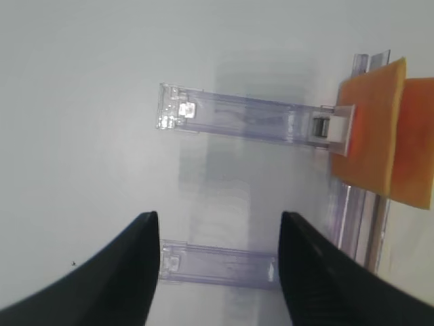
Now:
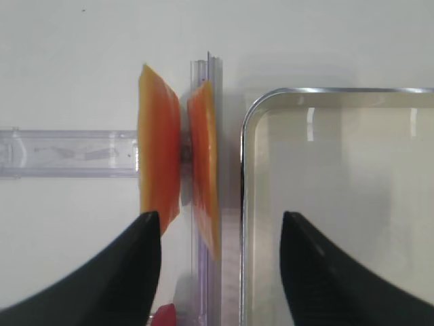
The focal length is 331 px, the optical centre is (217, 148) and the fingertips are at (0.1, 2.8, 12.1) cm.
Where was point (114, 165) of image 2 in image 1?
[282, 132]
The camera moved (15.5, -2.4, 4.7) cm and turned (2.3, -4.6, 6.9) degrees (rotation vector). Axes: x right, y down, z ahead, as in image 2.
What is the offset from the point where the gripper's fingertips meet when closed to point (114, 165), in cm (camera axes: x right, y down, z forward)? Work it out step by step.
Same point in image 1: (282, 132)
Lens distortion: small
Corrected for the turn = (282, 132) rotated by (-2.3, 4.6, -6.9) degrees = (308, 136)
Parallax in x = 308 − 114 = 194 px
Pixels from centre = 308 − 217 = 91 px
Depth = (focal length × move right − pixels from centre × move ahead) / parallax = (331 × 15.5 − 91 × 4.7) / 194 = (5130.5 − 427.7) / 194 = 4702.8 / 194 = 24.2 cm
Right of the camera = (x − centre x) × depth / focal length = (114 − 217) × 24.2 / 331 = -7.5 cm
Down from the camera = (y − centre y) × depth / focal length = (165 − 148) × 24.2 / 331 = 1.2 cm
Offset = (right, down, depth) − fingertips = (-7.5, 1.2, 24.2) − (0.1, 2.8, 12.1) = (-7.6, -1.6, 12.1) cm
Between the fingers? no
